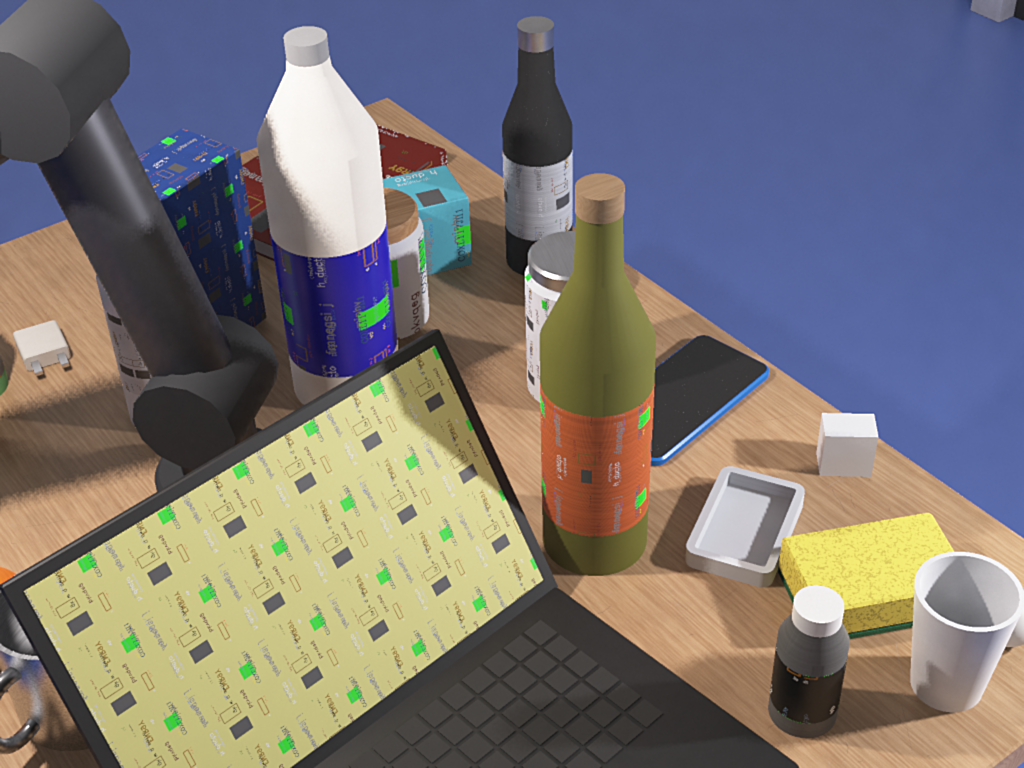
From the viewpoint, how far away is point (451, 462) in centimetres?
101.2

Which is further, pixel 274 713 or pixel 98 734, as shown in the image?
pixel 274 713

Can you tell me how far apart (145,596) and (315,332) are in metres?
0.329

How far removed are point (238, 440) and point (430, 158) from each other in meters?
0.513

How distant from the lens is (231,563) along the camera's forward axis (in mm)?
920

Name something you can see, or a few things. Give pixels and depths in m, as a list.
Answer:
- tray [744,526]: 1.109 m

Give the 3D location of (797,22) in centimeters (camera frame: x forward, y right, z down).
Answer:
(369.2, 69.4, -87.8)

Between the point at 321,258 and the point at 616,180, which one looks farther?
the point at 321,258

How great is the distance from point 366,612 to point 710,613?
244 millimetres

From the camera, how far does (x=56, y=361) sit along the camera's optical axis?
1.278 meters

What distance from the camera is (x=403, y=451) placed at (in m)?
0.992

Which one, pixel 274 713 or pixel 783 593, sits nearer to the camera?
pixel 274 713

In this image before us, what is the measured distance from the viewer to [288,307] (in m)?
1.169

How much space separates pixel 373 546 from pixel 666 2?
3.046 meters

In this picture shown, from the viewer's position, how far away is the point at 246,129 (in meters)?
3.364

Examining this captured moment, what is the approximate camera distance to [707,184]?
10.321 feet

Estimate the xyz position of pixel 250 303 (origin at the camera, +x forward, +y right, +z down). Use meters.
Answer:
(1.294, -0.223, -0.069)

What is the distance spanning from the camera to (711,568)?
1075 mm
